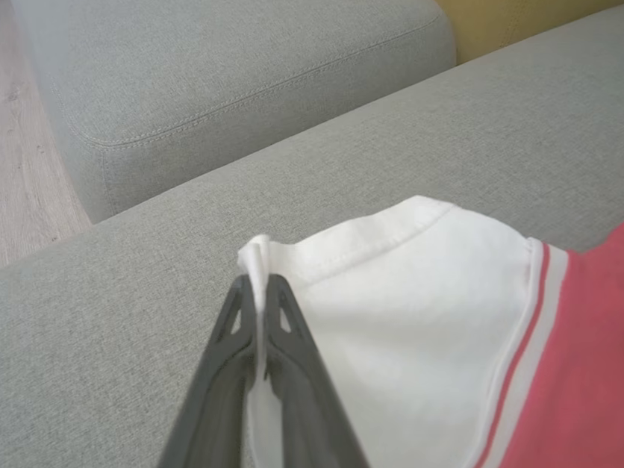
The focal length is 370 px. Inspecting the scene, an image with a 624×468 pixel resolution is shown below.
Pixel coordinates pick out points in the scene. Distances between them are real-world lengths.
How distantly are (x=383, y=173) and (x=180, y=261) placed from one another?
0.158 meters

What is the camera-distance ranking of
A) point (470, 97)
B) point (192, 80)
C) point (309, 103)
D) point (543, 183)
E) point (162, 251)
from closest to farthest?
point (162, 251) → point (543, 183) → point (470, 97) → point (192, 80) → point (309, 103)

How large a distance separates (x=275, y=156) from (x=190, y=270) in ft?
0.439

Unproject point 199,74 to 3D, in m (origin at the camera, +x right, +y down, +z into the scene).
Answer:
(-0.129, -0.184, 0.412)

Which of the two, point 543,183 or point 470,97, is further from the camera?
point 470,97

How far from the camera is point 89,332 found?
0.200m

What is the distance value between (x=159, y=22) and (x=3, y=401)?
0.472 meters

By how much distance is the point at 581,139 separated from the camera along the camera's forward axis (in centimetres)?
29.2

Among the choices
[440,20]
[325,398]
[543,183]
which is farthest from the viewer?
[440,20]

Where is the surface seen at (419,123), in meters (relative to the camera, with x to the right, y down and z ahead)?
(0.087, -0.091, 0.321)

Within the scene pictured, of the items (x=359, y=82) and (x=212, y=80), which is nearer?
(x=212, y=80)

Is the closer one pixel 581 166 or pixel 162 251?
pixel 162 251

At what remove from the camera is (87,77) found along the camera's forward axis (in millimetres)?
417

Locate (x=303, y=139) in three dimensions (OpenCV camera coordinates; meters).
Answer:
(-0.009, -0.085, 0.336)

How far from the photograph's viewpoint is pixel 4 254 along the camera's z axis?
0.670m

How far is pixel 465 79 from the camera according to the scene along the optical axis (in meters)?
0.374

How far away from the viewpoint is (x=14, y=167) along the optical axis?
830 millimetres

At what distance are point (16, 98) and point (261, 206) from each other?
4.033ft

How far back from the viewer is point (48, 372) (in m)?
0.184

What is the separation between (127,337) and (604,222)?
0.967 ft

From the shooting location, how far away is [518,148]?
28.8 cm

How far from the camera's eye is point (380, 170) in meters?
0.281

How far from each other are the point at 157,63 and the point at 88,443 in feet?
1.334
